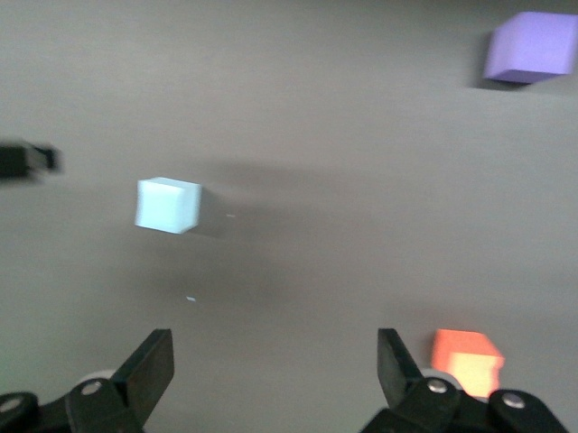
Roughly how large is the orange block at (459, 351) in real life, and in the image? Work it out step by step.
Physical span ≈ 12.7 cm
Edge pixels: (434, 334), (500, 381)
Apparent span = √((500 − 434)² + (381 − 334)²) = 81 px
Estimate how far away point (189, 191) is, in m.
0.486
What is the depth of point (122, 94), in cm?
49.3
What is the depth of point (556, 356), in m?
0.511
